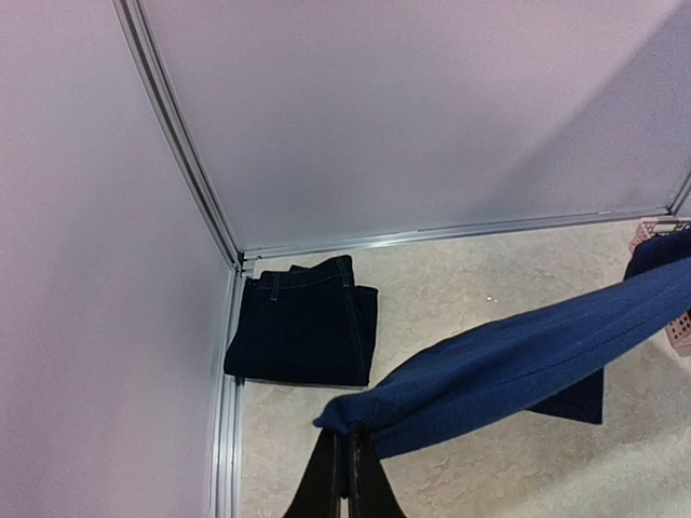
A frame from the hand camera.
depth from camera for point (183, 492)
Point (183, 492) sits about 41.9 cm away.
how far between point (126, 67) and point (470, 85)
~52.3 cm
Which one is closer to the lens, point (251, 117) or point (416, 40), in this image?
Point (416, 40), I think.
Point (470, 85): less than 71 cm from camera? (Y/N)
Y
what depth is point (126, 67) at
That's 40.8 cm.
